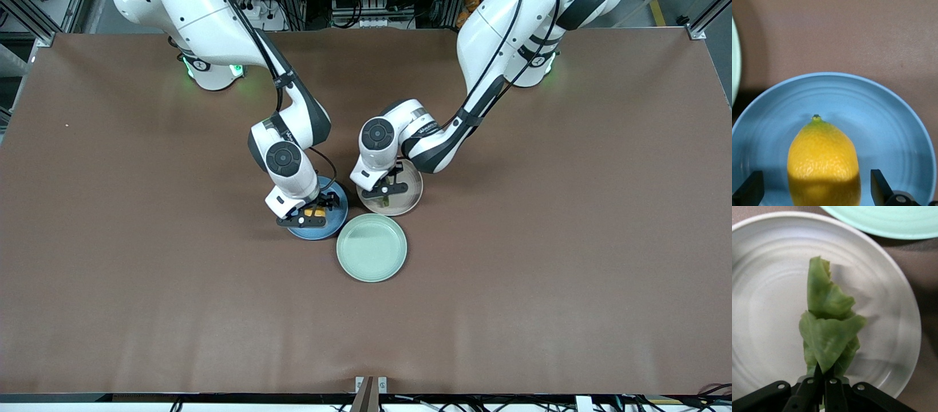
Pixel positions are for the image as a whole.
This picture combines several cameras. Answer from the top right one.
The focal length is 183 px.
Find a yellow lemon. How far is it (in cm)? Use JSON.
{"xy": [823, 169], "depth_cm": 12.8}
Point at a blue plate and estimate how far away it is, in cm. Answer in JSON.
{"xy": [889, 133], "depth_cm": 17.5}
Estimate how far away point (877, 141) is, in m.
0.179
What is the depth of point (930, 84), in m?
0.178
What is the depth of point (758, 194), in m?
0.139
